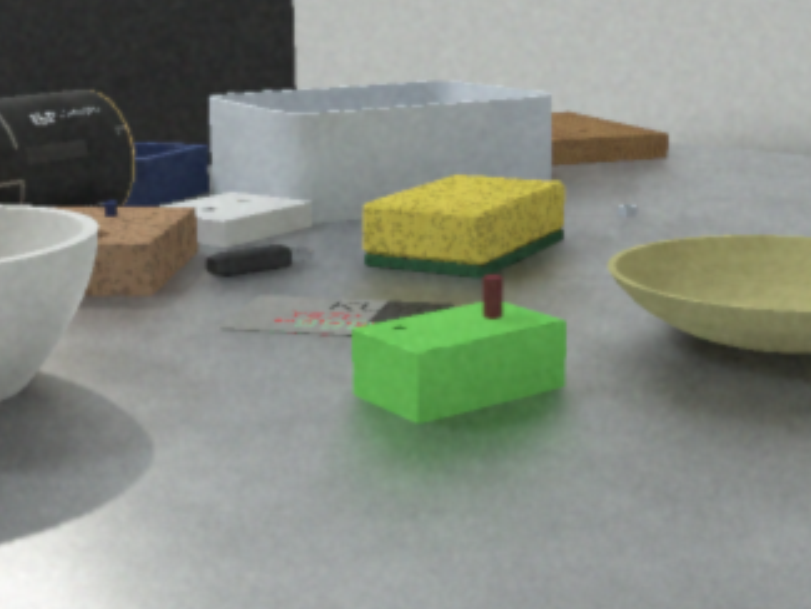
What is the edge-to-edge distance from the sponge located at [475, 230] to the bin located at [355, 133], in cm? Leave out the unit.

6

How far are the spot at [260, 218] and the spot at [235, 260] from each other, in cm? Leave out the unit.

9

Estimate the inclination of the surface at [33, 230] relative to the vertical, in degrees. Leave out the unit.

11

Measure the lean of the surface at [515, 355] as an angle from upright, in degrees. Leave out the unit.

0

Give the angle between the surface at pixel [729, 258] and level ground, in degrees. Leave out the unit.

46

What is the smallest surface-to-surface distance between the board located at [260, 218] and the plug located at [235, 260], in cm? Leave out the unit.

5

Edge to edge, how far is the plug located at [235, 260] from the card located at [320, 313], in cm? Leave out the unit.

4

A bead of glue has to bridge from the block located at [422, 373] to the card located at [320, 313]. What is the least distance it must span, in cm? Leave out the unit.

4

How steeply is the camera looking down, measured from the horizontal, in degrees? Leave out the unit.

14

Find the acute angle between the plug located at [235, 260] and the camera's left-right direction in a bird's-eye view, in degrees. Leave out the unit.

35

